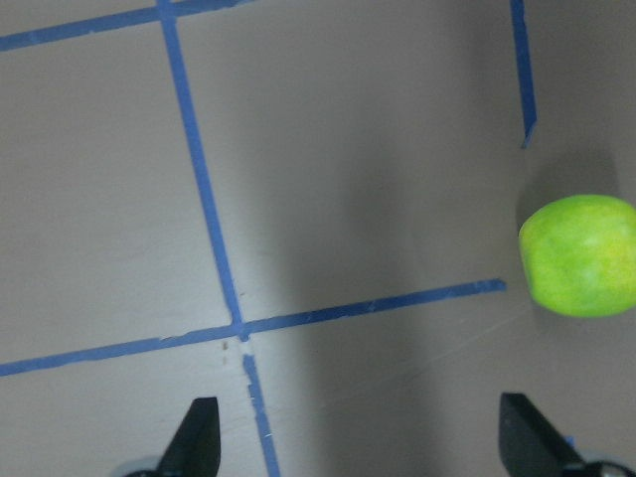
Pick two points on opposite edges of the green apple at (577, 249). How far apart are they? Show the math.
Physical span ≈ 8.0 cm
Opposite edges: (577, 196), (577, 316)
Span in pixels = 316 - 196 = 120 px
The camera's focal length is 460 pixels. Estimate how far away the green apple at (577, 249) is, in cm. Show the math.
Distance from the camera = focal length * physical span / span in pixels = 460 * 8.0 / 120 = 30.7 cm
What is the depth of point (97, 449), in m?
0.375
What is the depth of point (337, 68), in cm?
33.1
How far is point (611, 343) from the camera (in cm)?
36.1
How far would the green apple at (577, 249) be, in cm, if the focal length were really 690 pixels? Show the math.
Distance from the camera = focal length * physical span / span in pixels = 690 * 8.0 / 120 = 46.0 cm
